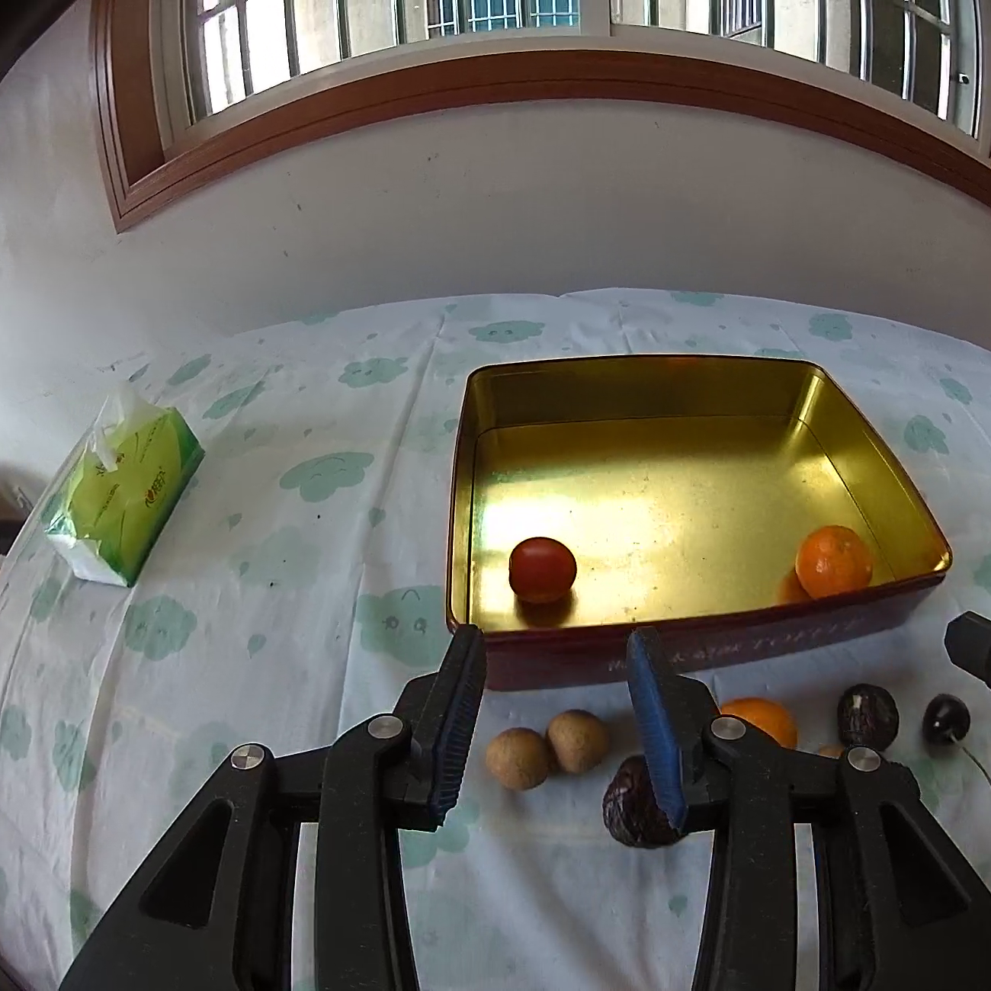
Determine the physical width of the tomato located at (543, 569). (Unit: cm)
About 3.0 cm.
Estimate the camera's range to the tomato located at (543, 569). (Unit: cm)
About 20.4 cm.
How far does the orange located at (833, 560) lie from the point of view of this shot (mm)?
About 194 mm.
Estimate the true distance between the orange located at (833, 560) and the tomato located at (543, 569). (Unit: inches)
About 5.4 in.
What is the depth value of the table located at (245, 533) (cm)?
About 25.3 cm.
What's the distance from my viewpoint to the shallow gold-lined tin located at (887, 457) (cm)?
About 21.6 cm.
